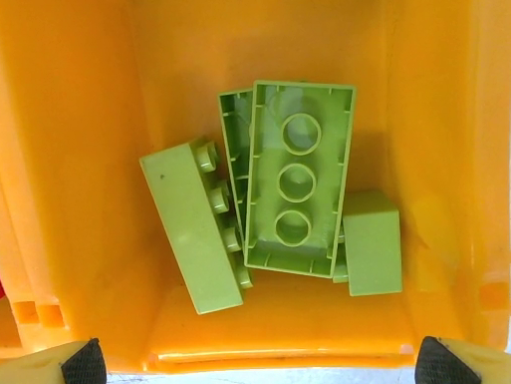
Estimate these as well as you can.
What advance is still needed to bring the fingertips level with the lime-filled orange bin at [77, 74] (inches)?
2.2
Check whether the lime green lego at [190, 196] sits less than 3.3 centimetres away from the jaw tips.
Nope.
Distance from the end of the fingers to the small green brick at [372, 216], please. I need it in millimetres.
67
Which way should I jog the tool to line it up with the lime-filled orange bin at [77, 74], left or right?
left
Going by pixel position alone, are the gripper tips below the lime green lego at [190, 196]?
Yep.
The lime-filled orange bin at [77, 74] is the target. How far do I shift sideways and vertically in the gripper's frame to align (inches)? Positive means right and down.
(-2.2, -2.3)
